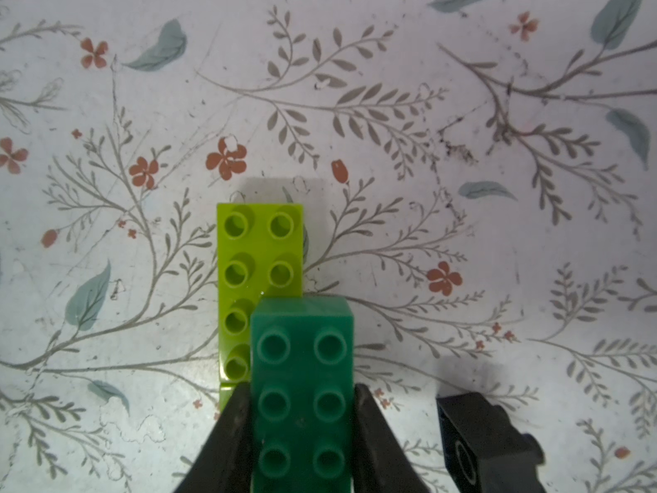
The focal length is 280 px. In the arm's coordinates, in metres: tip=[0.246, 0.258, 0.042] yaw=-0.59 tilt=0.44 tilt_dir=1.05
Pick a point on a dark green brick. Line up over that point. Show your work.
Dark green brick: at (302, 357)
Going straight down, the gripper lands at: (304, 401)
Error right in the image ≈ 0.000 m
Error up in the image ≈ 0.020 m
Image right, in the arm's axes = (cos(yaw), sin(yaw)) = (cos(-0.59), sin(-0.59)) = (0.831, -0.556)
Image up, in the arm's axes = (-sin(yaw), cos(yaw)) = (0.556, 0.831)
Move = error right × image right + error up × image up = 0.000 × (0.831, -0.556) + 0.020 × (0.556, 0.831) = (0.011, 0.017) m
Goal = tip + move = (0.246, 0.258) + (0.011, 0.017) = (0.257, 0.275) m
Length of the move = √(0.011² + 0.017²) = 0.02025 m
Already lined up (within 0.02 m)? 0.02025 ≥ 0.02, so no
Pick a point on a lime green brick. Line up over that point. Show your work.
Lime green brick: at (258, 249)
Going straight down, the gripper lands at: (304, 401)
Error right in the image ≈ -0.018 m
Error up in the image ≈ 0.048 m
Image right, in the arm's axes = (cos(yaw), sin(yaw)) = (cos(-0.59), sin(-0.59)) = (0.831, -0.556)
Image up, in the arm's axes = (-sin(yaw), cos(yaw)) = (0.556, 0.831)
Move = error right × image right + error up × image up = -0.018 × (0.831, -0.556) + 0.048 × (0.556, 0.831) = (0.012, 0.050) m
Goal = tip + move = (0.246, 0.258) + (0.012, 0.050) = (0.258, 0.308) m
Length of the move = √(0.012² + 0.050²) = 0.051 m
Already lined up (within 0.02 m)? 0.051 ≥ 0.02, so no
